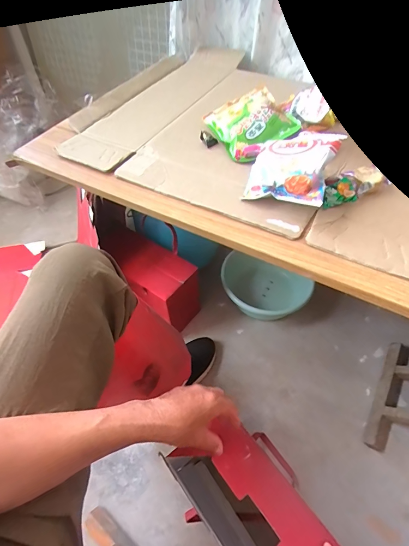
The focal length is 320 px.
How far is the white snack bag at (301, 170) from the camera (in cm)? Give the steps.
Opposite edges: (242, 199), (347, 136)
True size ~ 17.6 cm
Size in the image = sqrt((347 - 242)**2 + (199 - 136)**2) = 122 px
Depth = focal length * true size / size in the image = 320 * 17.6 / 122 = 46.2 cm
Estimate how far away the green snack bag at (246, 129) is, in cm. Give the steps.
Opposite edges: (203, 131), (268, 90)
True size ~ 13.8 cm
Size in the image = sqrt((268 - 203)**2 + (131 - 90)**2) = 77 px
Depth = focal length * true size / size in the image = 320 * 13.8 / 77 = 57.4 cm
